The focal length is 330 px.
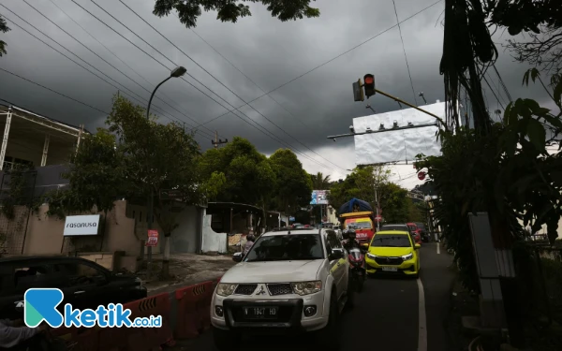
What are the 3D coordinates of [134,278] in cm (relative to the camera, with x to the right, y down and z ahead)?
(-305, 214, 689)

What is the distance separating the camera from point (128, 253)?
47.2 feet

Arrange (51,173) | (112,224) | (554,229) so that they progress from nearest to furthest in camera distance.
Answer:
(554,229) < (112,224) < (51,173)

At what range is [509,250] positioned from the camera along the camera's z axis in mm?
4723

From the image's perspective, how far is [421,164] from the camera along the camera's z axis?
290 inches

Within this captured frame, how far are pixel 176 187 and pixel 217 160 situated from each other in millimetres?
22557

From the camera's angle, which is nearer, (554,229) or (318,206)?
(554,229)

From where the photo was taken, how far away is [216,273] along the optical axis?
547 inches

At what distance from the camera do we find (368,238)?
1959 centimetres

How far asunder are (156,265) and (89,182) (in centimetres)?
467

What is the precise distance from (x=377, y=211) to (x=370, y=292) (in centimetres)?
2873

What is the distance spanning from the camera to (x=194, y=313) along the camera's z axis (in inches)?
229

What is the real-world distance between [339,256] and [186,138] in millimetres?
8127

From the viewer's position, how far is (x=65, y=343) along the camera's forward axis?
3434 mm

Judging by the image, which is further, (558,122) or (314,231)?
(314,231)

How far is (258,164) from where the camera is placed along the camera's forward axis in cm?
3453

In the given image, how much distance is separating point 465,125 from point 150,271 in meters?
10.6

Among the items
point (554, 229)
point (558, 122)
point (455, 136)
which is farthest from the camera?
point (455, 136)

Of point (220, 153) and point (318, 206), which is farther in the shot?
point (318, 206)

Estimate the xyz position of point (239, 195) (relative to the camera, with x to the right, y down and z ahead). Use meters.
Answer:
(-4.40, 2.08, 34.94)

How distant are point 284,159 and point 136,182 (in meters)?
31.2

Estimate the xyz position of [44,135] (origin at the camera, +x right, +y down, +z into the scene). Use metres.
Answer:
(-16.92, -2.88, 23.67)

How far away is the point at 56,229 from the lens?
15312 millimetres
